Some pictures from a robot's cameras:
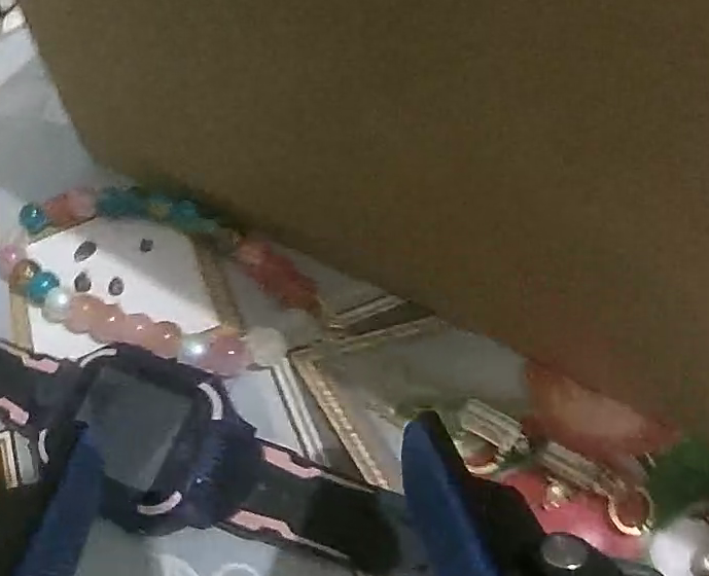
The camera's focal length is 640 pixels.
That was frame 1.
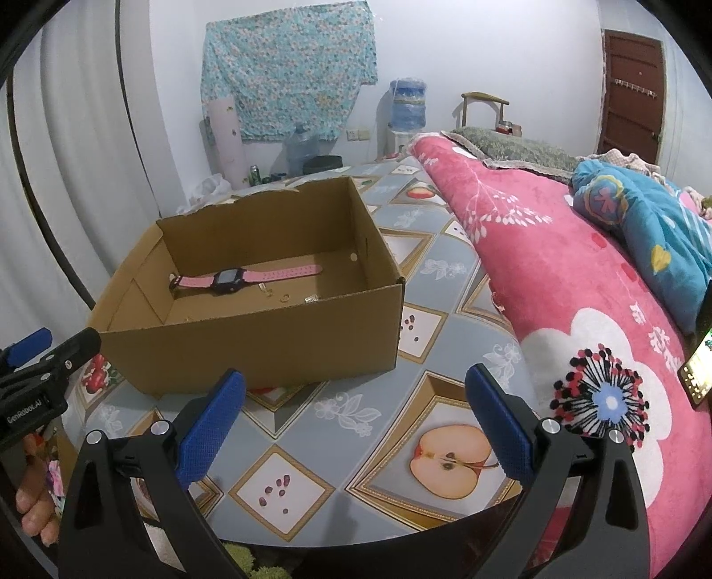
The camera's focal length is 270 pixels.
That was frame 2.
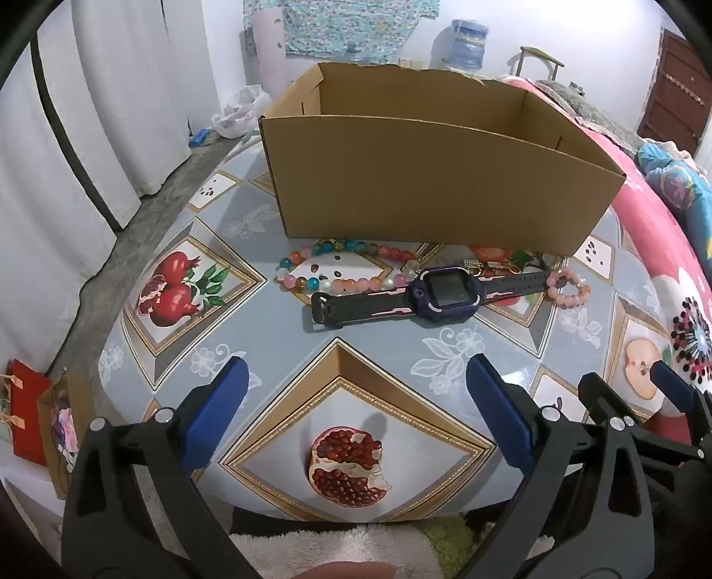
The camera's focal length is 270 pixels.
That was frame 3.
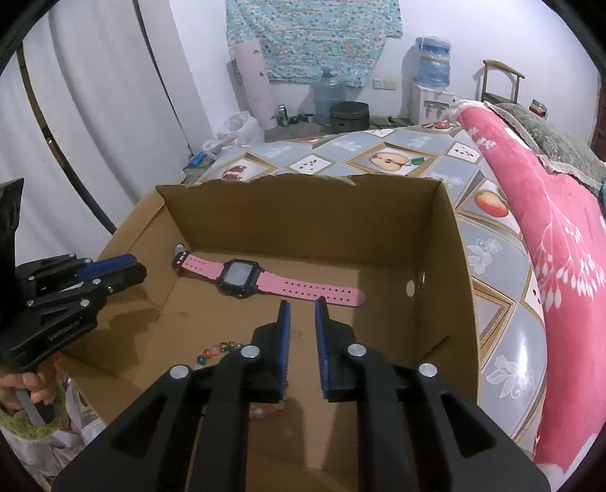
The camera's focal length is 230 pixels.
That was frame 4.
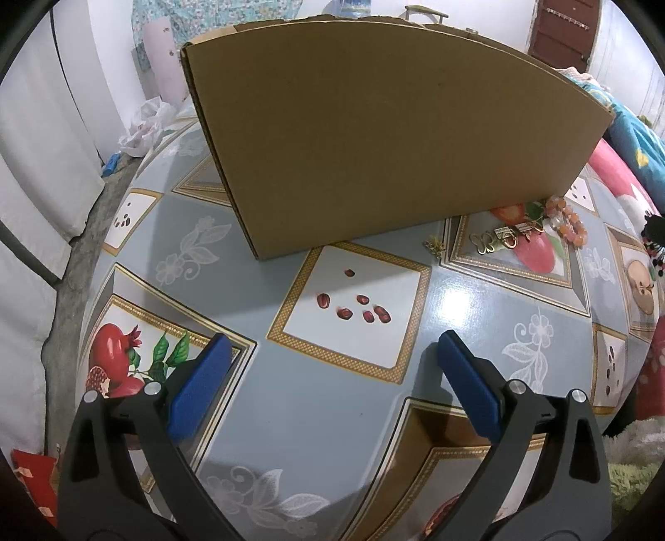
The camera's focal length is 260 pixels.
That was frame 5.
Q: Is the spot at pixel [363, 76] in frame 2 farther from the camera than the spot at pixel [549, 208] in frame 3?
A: yes
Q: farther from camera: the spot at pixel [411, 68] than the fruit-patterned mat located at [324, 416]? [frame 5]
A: no
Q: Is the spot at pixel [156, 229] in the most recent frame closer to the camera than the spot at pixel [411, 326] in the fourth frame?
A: yes
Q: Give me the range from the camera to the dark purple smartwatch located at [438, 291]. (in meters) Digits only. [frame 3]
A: 0.189
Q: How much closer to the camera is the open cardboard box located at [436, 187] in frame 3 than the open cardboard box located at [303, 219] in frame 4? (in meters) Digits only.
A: 0.035
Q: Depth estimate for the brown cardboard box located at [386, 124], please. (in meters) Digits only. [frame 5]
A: 0.084
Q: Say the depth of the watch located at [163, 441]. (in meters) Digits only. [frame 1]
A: 0.139
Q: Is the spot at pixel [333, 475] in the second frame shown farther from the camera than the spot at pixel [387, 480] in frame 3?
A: yes
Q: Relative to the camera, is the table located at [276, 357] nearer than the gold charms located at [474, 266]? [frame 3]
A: yes
